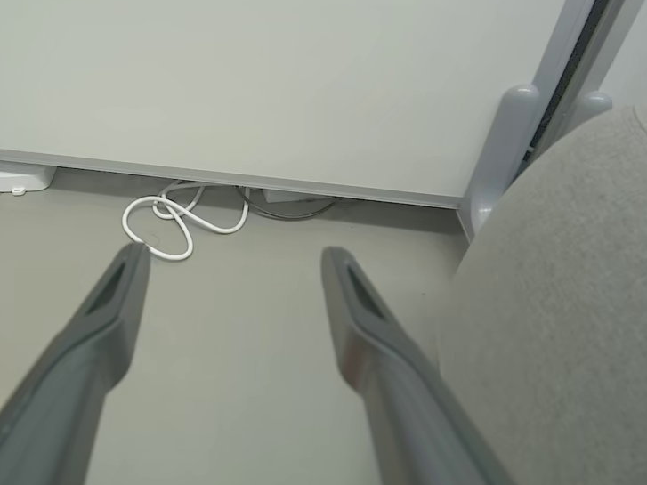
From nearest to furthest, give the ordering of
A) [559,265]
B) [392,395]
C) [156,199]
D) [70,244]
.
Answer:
[392,395]
[559,265]
[70,244]
[156,199]

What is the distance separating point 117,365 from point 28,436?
0.024 metres

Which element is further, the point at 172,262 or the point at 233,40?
the point at 172,262

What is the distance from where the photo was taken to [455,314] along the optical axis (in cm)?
35.7

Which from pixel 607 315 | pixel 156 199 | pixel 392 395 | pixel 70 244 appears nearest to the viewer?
pixel 392 395

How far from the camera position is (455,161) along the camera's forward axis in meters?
0.602

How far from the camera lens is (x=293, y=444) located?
16.65 inches

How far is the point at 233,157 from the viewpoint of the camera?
1.967 feet

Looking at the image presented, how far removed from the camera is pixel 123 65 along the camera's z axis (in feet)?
1.683

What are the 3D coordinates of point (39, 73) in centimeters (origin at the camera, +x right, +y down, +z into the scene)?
(-37.7, -22.8, 51.8)

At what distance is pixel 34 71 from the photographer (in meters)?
0.516

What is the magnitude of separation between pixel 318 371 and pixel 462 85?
36.6 cm

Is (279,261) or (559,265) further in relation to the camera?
(279,261)

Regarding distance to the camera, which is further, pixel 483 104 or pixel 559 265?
pixel 483 104

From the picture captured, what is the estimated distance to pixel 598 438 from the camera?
0.184 meters

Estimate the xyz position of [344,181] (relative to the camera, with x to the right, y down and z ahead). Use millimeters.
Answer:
(27, -85, 625)

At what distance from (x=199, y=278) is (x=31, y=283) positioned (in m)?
0.221

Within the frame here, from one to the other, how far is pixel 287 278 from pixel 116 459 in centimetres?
29.7

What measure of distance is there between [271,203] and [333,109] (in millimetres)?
200

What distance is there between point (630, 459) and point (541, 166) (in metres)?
0.190

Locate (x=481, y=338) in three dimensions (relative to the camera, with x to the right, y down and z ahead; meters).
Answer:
(0.098, 0.061, 0.301)

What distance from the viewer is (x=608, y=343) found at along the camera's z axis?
19.6cm

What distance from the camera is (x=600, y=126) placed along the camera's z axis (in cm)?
28.1
